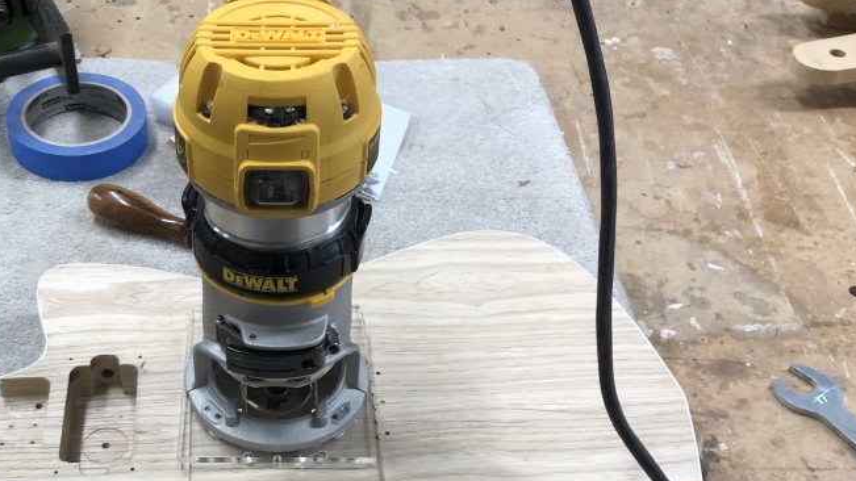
the wooden handle tool aperture needed:
2.5cm
camera proximity the dewalt palm router vs the clear acrylic base plate:
The dewalt palm router
grip width for the blue painter's tape roll:
10.0cm
